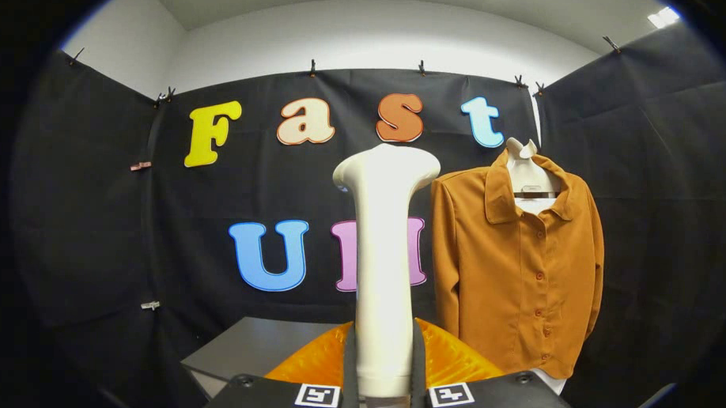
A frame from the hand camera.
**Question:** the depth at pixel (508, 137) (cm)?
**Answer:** 108.4 cm

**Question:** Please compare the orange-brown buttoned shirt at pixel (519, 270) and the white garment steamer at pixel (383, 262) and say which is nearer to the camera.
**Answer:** The white garment steamer

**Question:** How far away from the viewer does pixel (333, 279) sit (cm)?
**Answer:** 96.3 cm

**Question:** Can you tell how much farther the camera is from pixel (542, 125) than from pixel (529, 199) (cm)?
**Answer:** 67.4 cm

